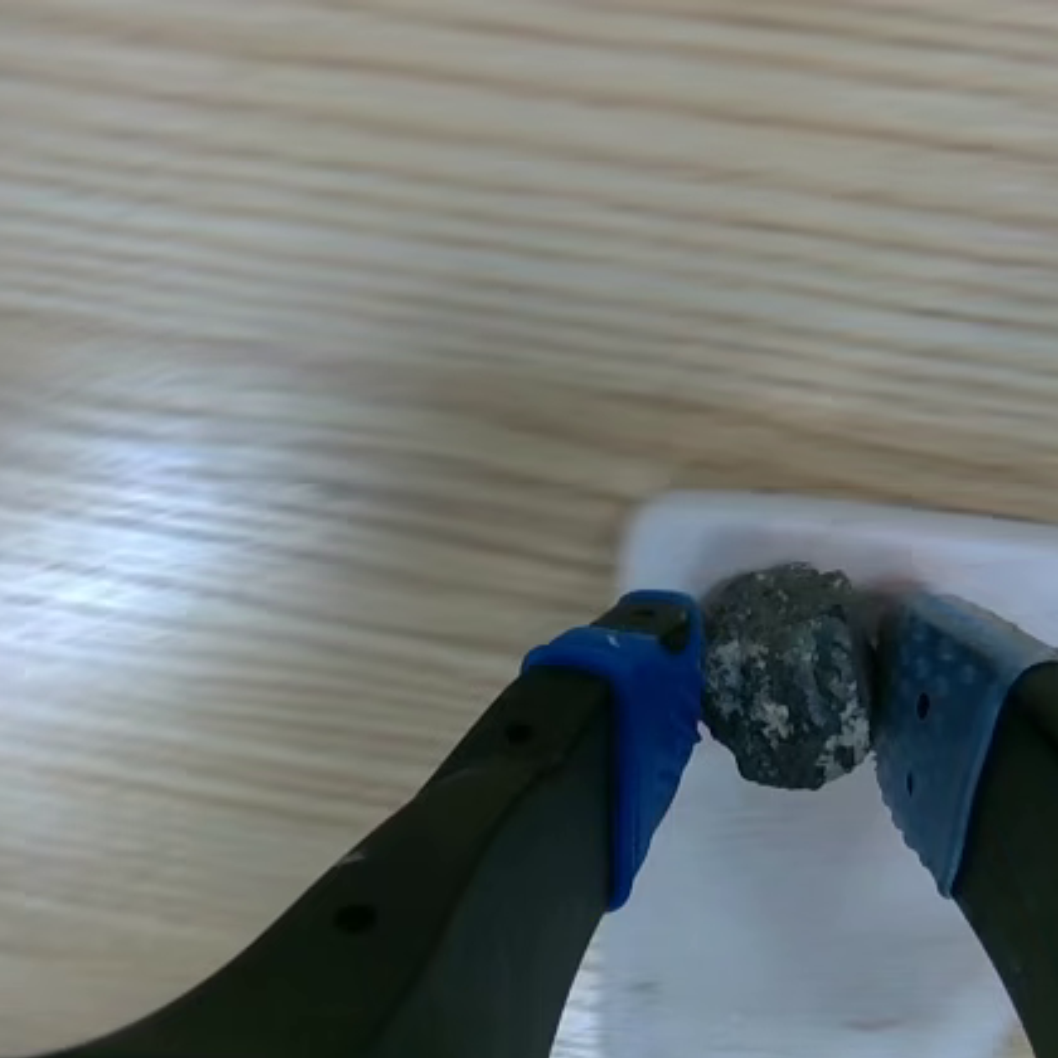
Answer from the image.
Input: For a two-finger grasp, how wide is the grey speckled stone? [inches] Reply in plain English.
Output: The estimated width of the grey speckled stone is 0.9 inches.
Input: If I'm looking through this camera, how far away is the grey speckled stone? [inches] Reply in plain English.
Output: The camera sees the grey speckled stone at a depth of 5.0 inches.
